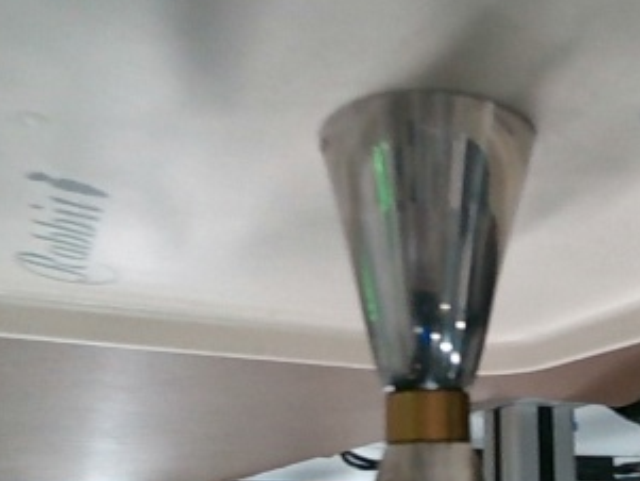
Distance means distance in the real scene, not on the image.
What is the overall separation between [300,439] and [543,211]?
0.56m

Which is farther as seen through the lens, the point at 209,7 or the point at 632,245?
the point at 632,245

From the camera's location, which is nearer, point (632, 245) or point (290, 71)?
point (290, 71)

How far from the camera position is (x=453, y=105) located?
0.14 meters

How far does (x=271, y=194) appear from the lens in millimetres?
187

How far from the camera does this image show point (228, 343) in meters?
0.30

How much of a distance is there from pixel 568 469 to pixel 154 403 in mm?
249

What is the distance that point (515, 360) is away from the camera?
1.040 feet

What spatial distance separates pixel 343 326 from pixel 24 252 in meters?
0.12

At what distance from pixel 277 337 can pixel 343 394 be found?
0.586 ft

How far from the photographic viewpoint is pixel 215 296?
0.27 m

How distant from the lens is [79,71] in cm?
13.9

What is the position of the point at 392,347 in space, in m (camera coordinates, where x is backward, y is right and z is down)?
(-0.137, 0.012, 0.018)

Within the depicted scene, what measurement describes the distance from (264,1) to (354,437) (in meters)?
0.61

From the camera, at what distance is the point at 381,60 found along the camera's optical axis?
130 mm

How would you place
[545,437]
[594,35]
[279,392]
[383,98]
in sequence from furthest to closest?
1. [279,392]
2. [545,437]
3. [383,98]
4. [594,35]

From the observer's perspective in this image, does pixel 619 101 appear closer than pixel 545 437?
Yes

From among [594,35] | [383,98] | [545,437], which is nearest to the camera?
[594,35]

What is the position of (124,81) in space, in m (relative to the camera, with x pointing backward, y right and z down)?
(-0.142, -0.032, -0.026)

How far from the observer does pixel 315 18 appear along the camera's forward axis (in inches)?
4.72

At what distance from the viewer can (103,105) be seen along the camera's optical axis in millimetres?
150

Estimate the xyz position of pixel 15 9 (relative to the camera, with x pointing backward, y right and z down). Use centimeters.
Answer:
(-12.4, -4.2, -3.3)
